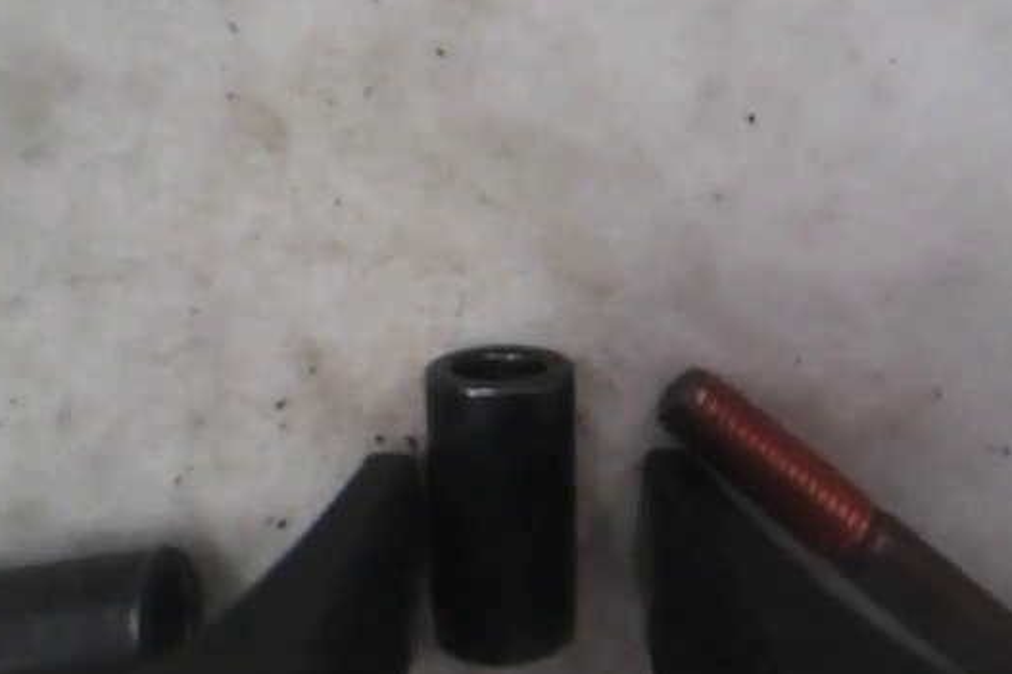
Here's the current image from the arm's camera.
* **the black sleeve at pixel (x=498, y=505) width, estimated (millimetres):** 17
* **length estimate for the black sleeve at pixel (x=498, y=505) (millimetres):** 37
